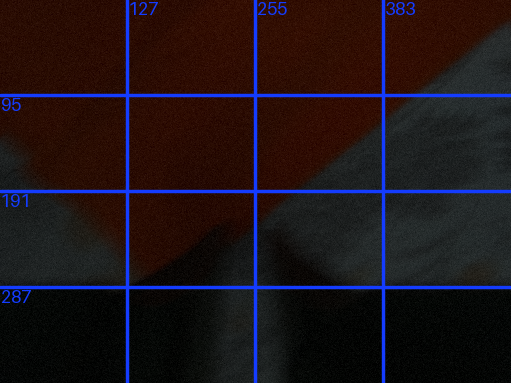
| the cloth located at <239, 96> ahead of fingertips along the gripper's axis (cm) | 3.5 |
